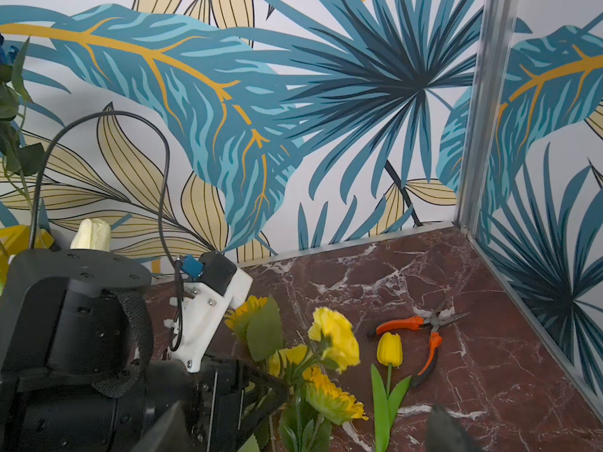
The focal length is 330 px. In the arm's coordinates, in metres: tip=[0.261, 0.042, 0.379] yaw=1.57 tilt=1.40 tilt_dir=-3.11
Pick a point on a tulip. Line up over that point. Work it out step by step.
Tulip: pixel (389, 349)
Spot straight below the gripper: below the image
Offset right in the image ~ 0.072 m
Offset up in the image ~ 0.251 m
Image right, in the arm's axes = (cos(yaw), sin(yaw)) = (cos(1.57), sin(1.57)) = (0.001, 1.000)
Image up, in the arm's axes = (-sin(yaw), cos(yaw)) = (-1.000, 0.001)
Move = offset right * image right + offset up * image up = 0.072 * (0.001, 1.000) + 0.251 * (-1.000, 0.001) = (-0.251, 0.072) m
Goal = tip + move = (0.261, 0.042) + (-0.251, 0.072) = (0.010, 0.114) m
Length of the move = sqrt((-0.251)**2 + 0.072**2) = 0.261 m
Lined up before moving (within 0.02 m)? 0.261 >= 0.02, so no
